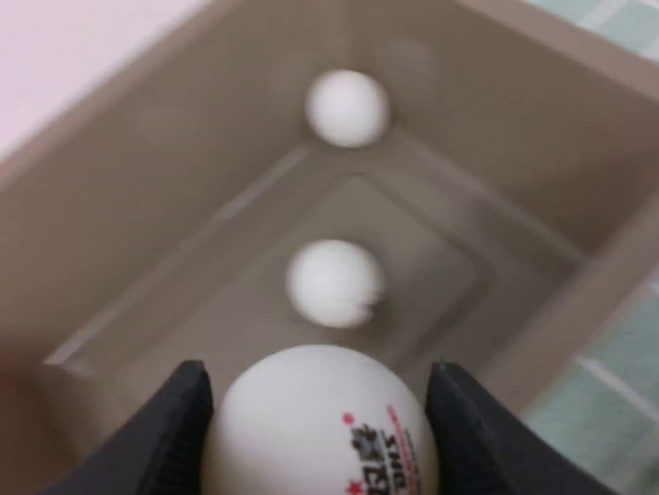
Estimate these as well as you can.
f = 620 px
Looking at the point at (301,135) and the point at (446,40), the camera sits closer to the point at (446,40).
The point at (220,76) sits 12.0 inches from the camera.
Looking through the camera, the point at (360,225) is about 13.2 inches away.
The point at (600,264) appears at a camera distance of 7.9 inches.
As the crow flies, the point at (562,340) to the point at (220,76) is 8.0 inches.
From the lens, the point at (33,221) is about 10.9 inches away.
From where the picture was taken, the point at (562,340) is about 7.3 inches away.
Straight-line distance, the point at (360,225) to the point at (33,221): 6.3 inches.
